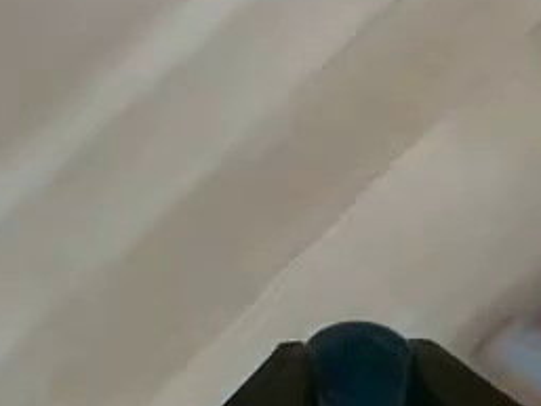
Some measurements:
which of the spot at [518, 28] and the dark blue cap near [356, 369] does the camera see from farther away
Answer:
spot at [518, 28]
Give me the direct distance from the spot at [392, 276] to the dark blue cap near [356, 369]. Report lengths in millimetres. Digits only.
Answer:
169
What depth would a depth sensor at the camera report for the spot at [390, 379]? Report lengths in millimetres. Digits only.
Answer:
93
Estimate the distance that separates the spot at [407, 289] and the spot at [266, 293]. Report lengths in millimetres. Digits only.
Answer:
61
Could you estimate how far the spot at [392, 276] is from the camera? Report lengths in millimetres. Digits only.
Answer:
260
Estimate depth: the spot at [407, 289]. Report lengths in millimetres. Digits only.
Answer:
264
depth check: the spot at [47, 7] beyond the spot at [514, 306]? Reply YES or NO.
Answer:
NO
